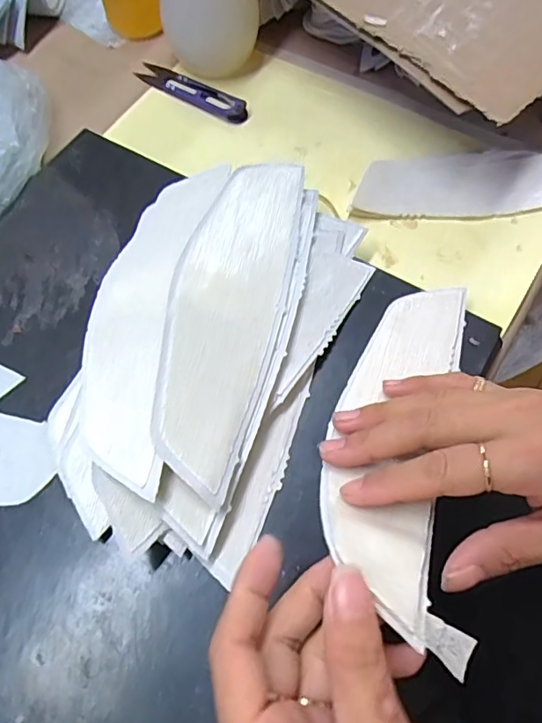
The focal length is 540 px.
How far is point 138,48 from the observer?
0.436 meters

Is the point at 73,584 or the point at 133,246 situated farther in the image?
the point at 133,246

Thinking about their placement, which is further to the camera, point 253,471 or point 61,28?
point 61,28

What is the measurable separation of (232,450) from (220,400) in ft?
0.079

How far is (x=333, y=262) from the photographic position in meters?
0.312

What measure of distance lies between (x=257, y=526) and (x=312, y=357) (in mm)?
91

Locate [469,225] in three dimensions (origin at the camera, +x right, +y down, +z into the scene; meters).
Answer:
(0.132, -0.091, 0.361)

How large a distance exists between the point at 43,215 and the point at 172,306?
147 millimetres

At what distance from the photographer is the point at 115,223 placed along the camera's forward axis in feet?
1.119

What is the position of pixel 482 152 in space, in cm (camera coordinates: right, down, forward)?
(14.8, -14.6, 37.9)

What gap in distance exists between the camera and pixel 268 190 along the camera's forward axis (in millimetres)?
312

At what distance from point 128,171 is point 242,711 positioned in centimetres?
31.2

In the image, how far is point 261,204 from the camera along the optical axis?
1.000 ft

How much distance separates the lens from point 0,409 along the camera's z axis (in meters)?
0.292

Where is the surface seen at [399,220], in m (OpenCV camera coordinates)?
(0.086, -0.094, 0.363)

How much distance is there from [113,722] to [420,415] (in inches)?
7.38

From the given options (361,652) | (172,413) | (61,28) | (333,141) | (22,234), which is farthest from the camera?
(61,28)

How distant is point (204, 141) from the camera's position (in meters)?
0.403

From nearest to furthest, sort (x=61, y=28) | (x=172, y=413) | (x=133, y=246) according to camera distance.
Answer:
(x=172, y=413) → (x=133, y=246) → (x=61, y=28)

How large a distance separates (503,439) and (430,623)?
0.077 metres

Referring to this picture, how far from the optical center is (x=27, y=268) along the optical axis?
12.96 inches

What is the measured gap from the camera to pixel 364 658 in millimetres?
175

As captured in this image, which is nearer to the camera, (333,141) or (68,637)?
(68,637)
